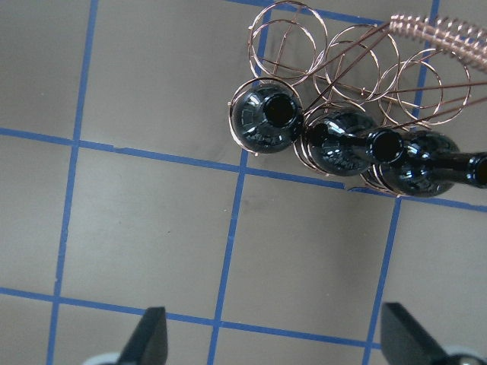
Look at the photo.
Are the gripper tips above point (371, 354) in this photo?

yes

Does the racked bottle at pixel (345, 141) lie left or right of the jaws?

right

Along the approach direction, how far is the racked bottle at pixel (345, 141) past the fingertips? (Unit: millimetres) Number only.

174

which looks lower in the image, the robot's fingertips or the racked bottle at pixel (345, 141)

the robot's fingertips

